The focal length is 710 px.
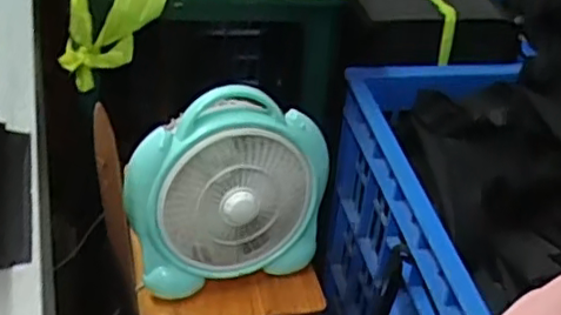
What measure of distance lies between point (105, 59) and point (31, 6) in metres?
0.108

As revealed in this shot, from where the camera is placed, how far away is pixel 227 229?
820 millimetres

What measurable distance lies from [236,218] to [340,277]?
0.373 metres

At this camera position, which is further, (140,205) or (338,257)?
(338,257)

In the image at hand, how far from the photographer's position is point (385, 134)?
0.913 metres

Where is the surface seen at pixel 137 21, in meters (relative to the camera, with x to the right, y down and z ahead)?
(-0.161, -0.152, 0.805)

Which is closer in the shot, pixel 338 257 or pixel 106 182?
pixel 106 182

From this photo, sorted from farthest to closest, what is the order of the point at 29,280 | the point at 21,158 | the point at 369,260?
the point at 369,260, the point at 21,158, the point at 29,280

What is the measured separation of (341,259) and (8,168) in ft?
2.202

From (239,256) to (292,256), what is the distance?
0.066m

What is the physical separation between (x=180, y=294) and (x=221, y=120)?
0.723 ft

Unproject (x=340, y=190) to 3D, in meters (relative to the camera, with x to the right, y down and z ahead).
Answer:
(0.092, 0.051, 1.088)

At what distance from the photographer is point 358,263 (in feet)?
3.376

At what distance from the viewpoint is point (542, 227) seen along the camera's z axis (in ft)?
2.666

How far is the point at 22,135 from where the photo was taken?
586mm

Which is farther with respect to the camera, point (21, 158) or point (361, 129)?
point (361, 129)

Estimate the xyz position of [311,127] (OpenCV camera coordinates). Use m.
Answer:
(0.035, -0.035, 0.825)

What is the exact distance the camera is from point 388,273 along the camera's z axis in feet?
2.711

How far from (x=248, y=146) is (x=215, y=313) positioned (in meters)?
0.209

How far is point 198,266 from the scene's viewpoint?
2.757 ft

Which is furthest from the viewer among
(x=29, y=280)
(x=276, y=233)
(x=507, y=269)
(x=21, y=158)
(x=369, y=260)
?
(x=369, y=260)

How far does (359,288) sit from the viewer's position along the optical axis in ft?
3.433

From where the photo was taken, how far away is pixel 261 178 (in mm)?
808
